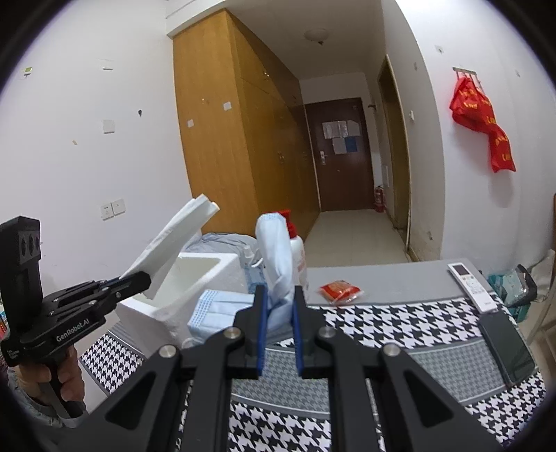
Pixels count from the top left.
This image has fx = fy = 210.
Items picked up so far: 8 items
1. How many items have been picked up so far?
8 items
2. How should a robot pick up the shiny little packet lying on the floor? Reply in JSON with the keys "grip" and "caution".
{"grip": "pinch it gently by an edge", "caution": "avoid squeezing hard, as the wrapper could burst or the contents could be crushed"}
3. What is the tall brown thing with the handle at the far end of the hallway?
A door
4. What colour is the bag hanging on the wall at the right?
Red
5. depth of the red packet at 341,291
~0.42 meters.
